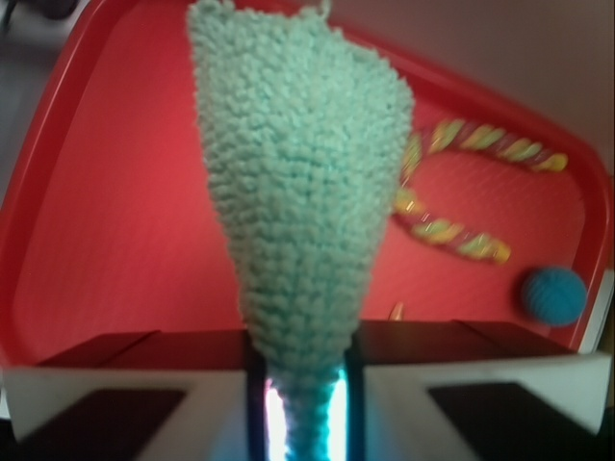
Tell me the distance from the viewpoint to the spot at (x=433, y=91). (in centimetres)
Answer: Roughly 22.2 cm.
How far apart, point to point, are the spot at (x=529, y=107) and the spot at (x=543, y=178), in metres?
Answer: Around 0.055 m, point to point.
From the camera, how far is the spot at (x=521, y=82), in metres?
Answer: It's roughly 0.234 m from the lens.
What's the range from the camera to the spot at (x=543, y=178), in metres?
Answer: 0.236 m.
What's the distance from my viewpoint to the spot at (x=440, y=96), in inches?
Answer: The camera is 8.8 in from the spot at (x=440, y=96).
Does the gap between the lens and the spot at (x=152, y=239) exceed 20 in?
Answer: Nope
